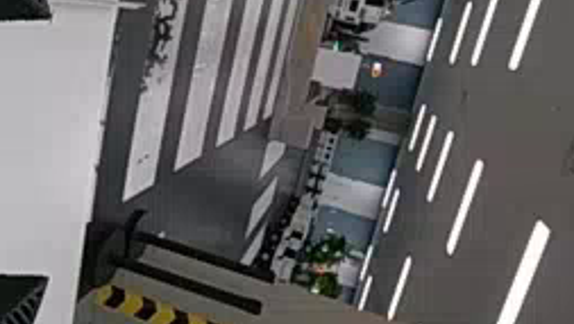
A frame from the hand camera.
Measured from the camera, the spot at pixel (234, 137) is 4.86 metres away.
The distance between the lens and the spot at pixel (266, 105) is 6.09 metres.
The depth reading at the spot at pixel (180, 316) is 2.57 metres.
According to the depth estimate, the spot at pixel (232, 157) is 5.03 metres from the camera.
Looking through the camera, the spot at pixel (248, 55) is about 4.46 metres away.
